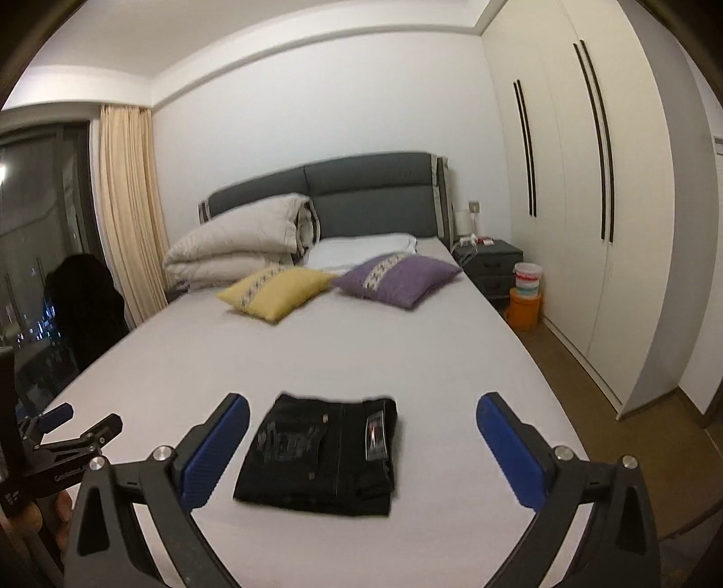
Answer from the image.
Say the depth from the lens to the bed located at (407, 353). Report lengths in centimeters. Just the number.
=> 70.0
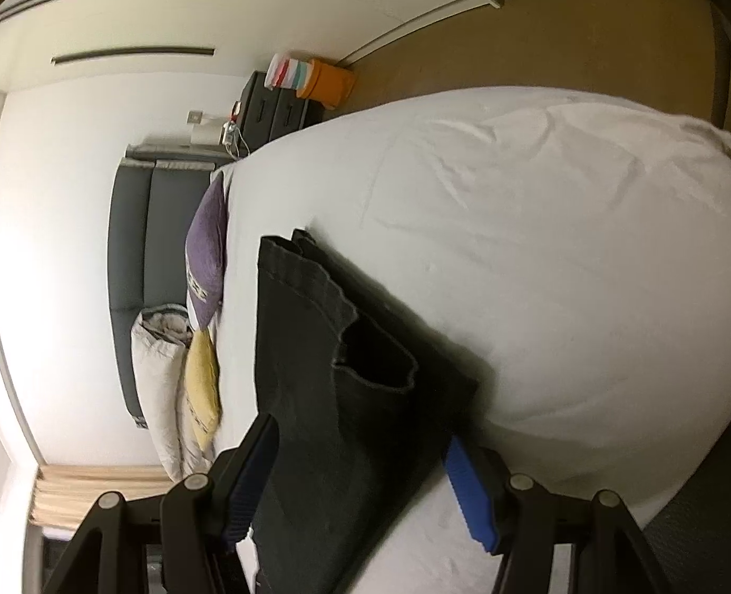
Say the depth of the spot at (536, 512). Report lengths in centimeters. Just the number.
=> 5.9
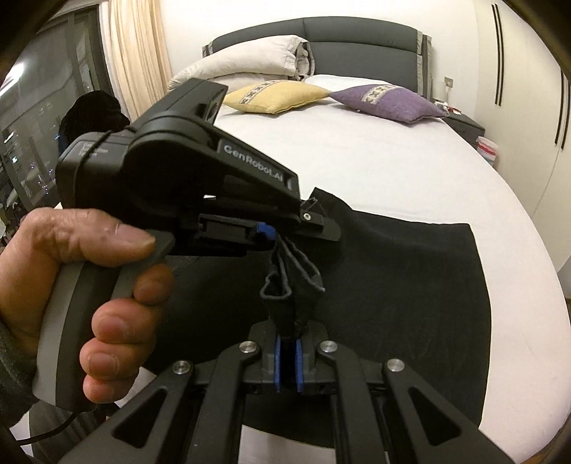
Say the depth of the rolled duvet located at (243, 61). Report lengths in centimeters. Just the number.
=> 104.3
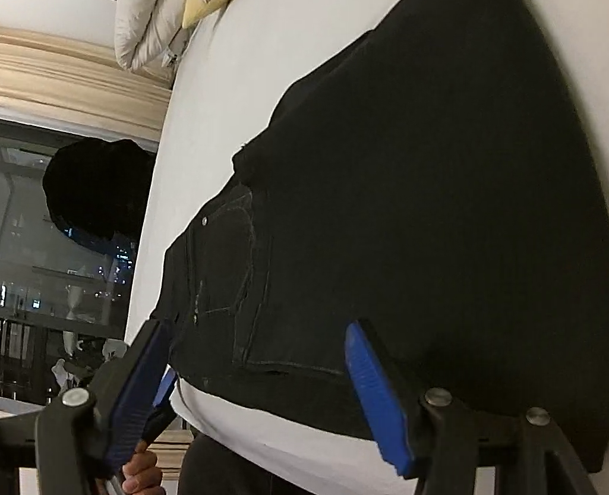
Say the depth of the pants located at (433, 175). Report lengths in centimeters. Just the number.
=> 15.6
